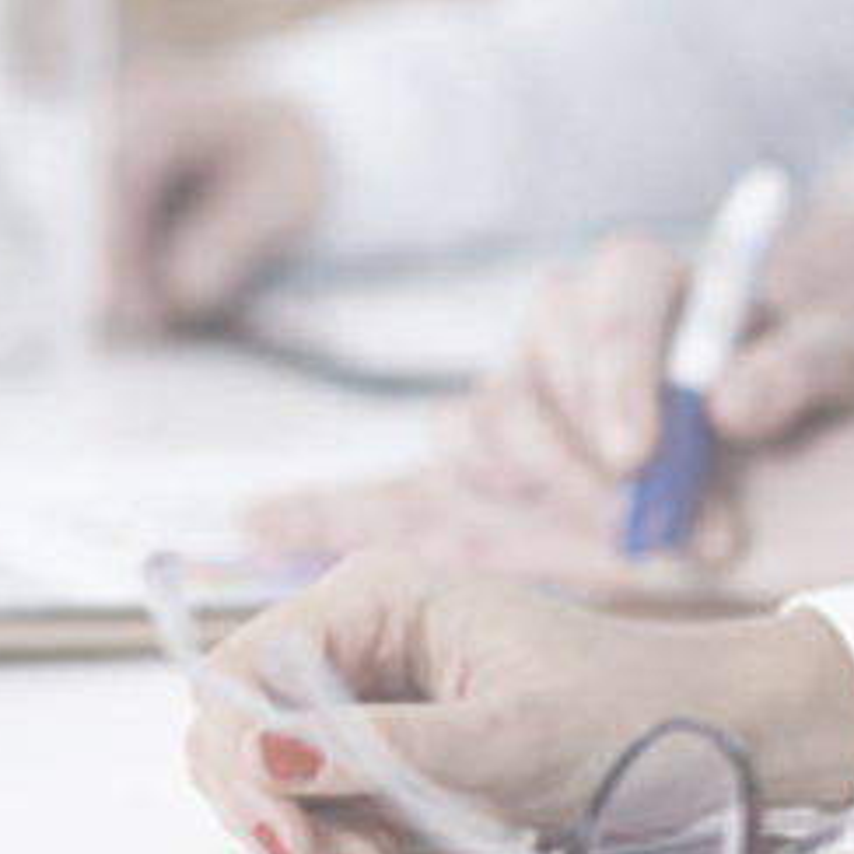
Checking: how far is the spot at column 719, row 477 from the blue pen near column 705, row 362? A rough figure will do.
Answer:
4 centimeters
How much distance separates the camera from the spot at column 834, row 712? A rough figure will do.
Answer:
95 centimeters
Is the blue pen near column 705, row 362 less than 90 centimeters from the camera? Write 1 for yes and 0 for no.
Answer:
0
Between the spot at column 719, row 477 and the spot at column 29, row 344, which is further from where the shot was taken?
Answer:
The spot at column 29, row 344
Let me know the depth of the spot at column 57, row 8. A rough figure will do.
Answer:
149 centimeters
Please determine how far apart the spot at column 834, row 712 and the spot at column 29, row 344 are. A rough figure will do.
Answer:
58 centimeters
